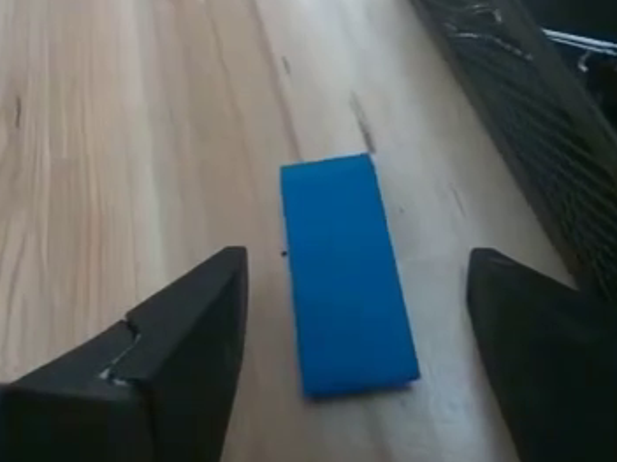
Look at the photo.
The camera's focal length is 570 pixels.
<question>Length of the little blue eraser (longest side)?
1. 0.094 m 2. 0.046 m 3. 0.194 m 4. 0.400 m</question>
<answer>2</answer>
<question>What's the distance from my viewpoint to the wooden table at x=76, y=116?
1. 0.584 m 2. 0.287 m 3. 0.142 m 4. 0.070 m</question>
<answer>3</answer>
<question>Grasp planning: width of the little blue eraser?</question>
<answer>0.020 m.</answer>
